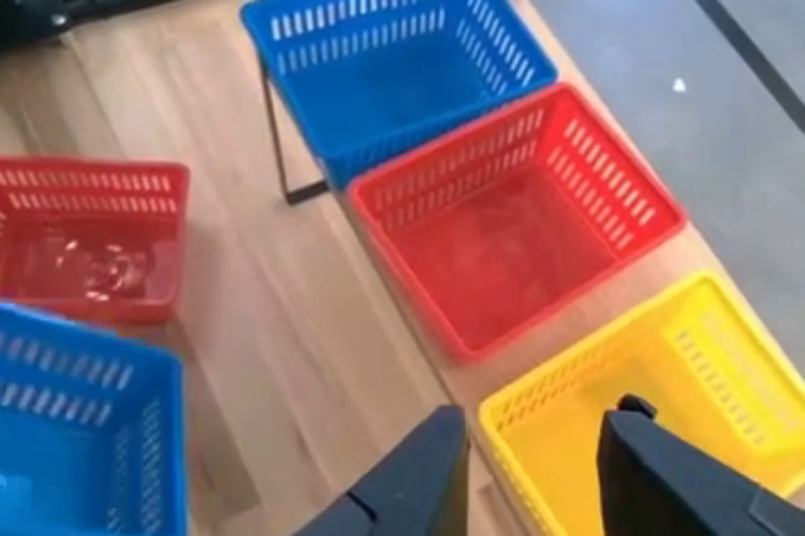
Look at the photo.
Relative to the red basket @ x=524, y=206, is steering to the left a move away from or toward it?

away from

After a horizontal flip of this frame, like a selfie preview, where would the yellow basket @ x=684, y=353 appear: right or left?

left

